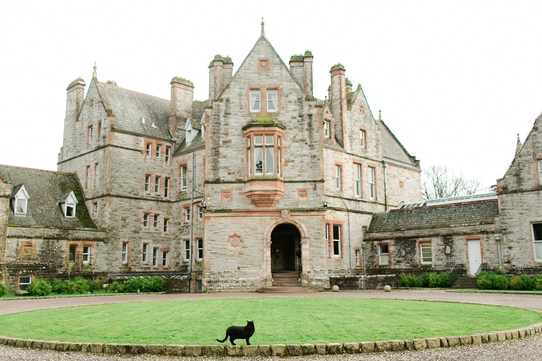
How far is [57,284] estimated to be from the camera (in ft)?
101

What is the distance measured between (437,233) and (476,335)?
23.4m

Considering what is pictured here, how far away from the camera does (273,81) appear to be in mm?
31062

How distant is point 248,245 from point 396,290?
873 centimetres

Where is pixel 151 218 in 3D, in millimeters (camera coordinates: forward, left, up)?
(41000, 9914, -3102)

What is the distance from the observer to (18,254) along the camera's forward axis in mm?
32156

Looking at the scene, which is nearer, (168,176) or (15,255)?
(15,255)

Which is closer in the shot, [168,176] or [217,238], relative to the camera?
[217,238]

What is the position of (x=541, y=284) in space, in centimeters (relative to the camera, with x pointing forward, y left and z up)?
(2419, -1320, -505)

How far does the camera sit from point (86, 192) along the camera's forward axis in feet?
132

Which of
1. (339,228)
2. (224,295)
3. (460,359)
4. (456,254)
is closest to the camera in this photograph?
(460,359)

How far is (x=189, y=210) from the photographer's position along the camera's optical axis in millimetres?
41000

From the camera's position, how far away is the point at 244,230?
29172mm

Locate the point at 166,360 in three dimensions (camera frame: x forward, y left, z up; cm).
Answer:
(889, 187, -323)

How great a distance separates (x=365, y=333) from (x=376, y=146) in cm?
3308

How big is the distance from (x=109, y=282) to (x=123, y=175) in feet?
28.7

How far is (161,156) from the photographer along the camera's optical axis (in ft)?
140

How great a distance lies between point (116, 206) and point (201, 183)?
677cm

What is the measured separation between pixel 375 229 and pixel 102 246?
2061 centimetres

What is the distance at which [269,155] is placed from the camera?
29.9 metres

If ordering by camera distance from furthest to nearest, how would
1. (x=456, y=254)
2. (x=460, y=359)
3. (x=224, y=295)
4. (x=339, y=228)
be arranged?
(x=339, y=228) > (x=456, y=254) > (x=224, y=295) > (x=460, y=359)

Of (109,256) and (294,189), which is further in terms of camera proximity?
(109,256)

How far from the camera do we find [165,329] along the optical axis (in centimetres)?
1126
